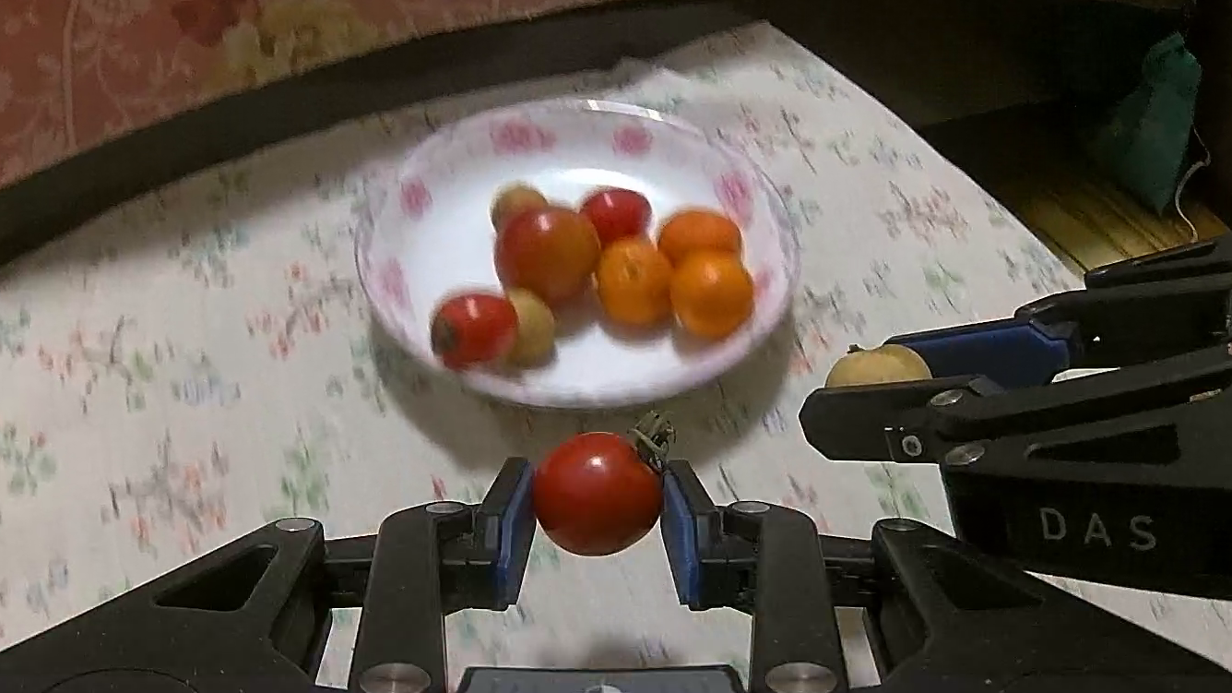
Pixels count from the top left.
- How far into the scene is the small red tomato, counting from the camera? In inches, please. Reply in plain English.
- It's roughly 5.3 inches from the lens.
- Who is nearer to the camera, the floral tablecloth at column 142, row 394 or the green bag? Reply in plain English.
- The floral tablecloth is the nearer one.
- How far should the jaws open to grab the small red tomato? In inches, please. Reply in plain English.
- 1.0 inches
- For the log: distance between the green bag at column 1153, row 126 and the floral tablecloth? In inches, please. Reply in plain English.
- Around 50.0 inches.
